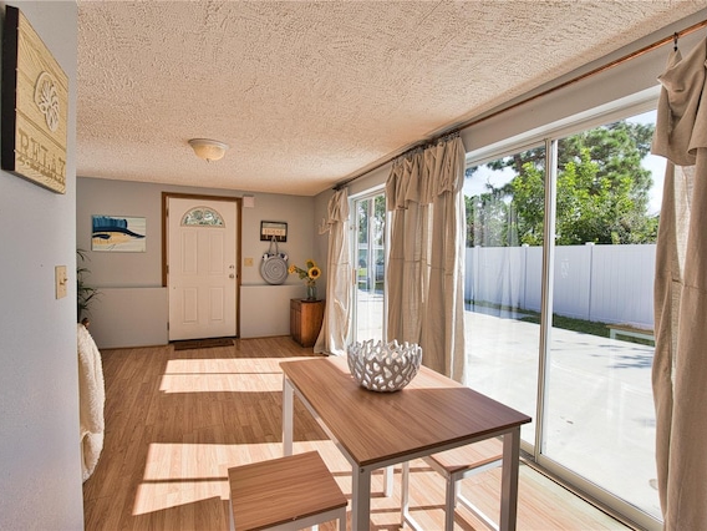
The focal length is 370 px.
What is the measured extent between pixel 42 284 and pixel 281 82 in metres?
1.47

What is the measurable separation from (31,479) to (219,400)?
7.82 feet

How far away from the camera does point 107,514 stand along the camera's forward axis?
1844 mm

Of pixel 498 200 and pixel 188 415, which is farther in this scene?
pixel 188 415

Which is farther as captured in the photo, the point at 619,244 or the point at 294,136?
the point at 294,136

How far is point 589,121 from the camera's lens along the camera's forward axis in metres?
1.89

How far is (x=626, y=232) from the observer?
1.75 meters

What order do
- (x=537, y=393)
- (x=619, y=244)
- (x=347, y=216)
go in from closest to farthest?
1. (x=619, y=244)
2. (x=537, y=393)
3. (x=347, y=216)

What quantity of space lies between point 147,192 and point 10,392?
15.6 feet

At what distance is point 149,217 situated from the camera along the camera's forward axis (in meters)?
5.12

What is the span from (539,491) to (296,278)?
15.0ft

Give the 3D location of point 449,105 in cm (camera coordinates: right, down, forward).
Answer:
(59, -98, 226)

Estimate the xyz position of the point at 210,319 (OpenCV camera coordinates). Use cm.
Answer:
(-209, 79, 549)

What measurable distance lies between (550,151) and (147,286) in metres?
5.07

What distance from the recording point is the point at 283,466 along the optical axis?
1.32 meters

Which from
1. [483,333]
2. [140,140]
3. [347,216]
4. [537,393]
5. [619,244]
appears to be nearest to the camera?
[619,244]

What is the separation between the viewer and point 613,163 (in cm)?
182

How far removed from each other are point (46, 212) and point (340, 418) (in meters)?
1.12

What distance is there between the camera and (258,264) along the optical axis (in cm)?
576

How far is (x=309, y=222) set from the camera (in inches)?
238

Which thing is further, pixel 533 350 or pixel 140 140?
pixel 140 140

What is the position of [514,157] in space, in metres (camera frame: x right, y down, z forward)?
(1.05, -0.70, 2.38)

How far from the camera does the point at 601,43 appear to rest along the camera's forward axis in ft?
5.21
